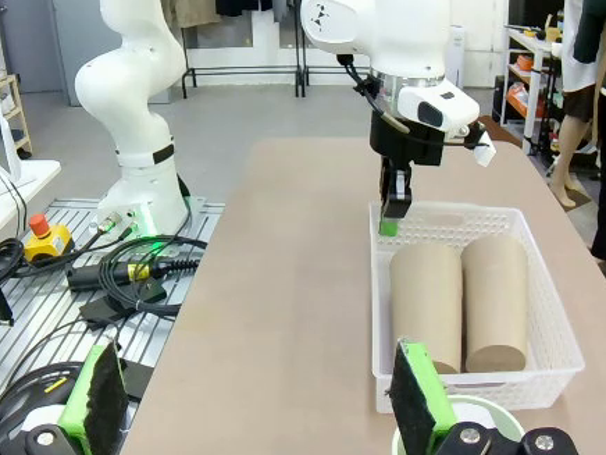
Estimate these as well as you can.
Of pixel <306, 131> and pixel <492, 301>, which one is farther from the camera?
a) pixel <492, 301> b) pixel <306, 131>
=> b
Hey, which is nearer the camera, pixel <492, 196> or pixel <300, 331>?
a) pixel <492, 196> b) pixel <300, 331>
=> b
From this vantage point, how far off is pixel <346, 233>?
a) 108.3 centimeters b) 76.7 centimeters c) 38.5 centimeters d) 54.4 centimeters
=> b
